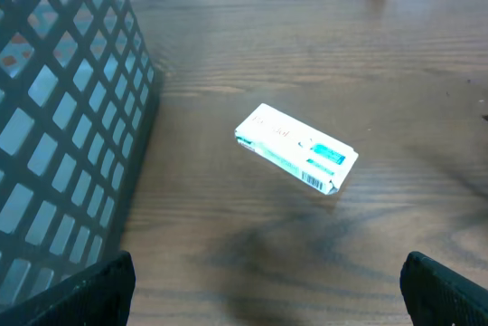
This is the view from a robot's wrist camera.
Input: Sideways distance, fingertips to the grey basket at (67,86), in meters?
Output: It comes to 0.140 m to the left.
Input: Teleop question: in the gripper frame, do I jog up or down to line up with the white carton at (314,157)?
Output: The gripper should go down.
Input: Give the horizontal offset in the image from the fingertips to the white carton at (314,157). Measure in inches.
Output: Just about 1.8 in to the right.
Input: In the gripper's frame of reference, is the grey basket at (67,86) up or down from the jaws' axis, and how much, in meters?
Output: Shift 0.031 m up.
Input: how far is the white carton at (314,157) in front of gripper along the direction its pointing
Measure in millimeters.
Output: Around 203 mm to go.
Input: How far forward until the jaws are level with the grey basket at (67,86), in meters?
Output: Around 0.135 m to go.
